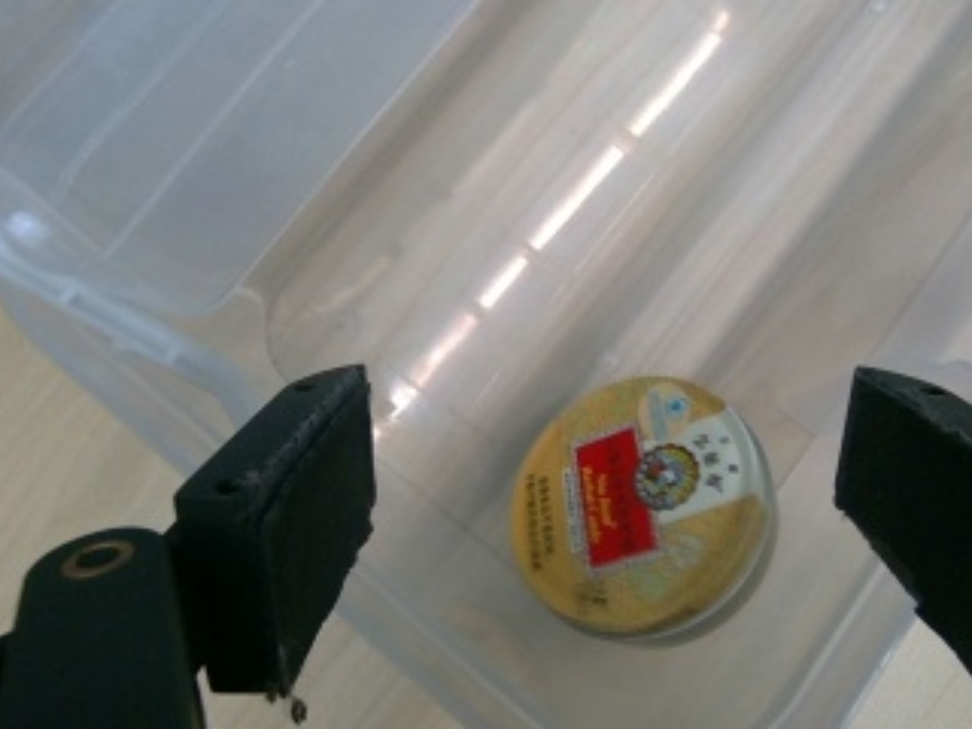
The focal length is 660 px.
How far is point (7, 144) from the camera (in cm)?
25.0
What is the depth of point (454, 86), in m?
0.242
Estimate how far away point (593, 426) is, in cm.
18.4
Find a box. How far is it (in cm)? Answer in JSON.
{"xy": [520, 201], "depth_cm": 23.3}
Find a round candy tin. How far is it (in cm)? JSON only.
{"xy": [642, 514], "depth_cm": 16.9}
